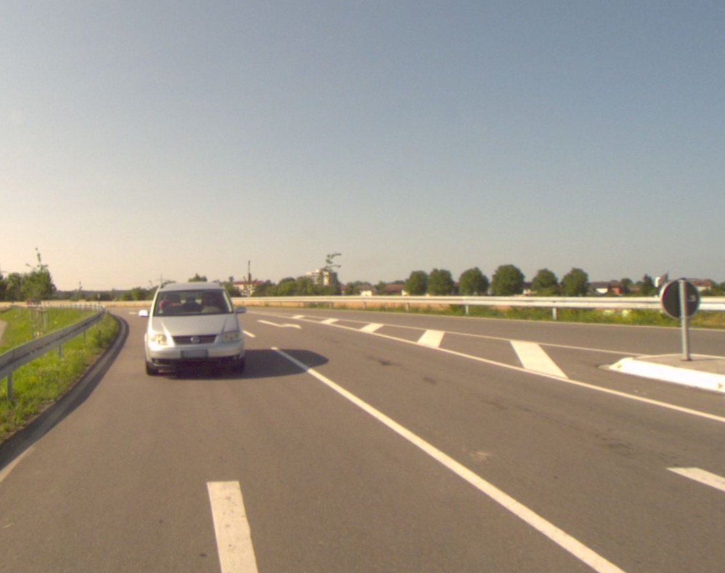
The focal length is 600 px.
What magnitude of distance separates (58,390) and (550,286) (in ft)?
134

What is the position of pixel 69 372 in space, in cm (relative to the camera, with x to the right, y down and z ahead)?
(-542, 158, 1018)

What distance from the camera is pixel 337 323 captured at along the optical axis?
76.1ft

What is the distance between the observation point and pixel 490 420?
7.78 metres

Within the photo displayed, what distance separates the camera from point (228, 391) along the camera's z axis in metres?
9.20

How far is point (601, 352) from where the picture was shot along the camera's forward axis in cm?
1404

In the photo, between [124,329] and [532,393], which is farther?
[124,329]

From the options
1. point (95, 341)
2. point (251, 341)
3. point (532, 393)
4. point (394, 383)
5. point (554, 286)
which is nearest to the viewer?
point (532, 393)

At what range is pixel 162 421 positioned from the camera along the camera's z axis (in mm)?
7161

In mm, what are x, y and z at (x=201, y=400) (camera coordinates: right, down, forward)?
(-2441, 1699, 8665)

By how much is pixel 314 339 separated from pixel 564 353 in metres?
6.25

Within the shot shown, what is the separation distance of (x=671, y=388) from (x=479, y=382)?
8.02ft

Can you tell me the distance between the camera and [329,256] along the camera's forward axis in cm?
4682

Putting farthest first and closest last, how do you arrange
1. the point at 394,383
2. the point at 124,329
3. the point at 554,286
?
the point at 554,286 > the point at 124,329 > the point at 394,383

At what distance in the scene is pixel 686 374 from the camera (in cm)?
1020

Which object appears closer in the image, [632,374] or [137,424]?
[137,424]

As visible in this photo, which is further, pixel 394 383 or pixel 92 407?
pixel 394 383

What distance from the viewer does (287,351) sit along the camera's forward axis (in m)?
14.4

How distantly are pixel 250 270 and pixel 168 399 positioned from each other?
52.2 meters

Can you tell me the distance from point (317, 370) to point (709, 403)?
225 inches

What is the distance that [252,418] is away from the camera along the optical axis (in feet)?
24.7

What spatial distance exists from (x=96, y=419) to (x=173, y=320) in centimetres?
454

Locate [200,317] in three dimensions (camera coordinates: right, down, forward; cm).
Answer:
(-326, 61, 1154)
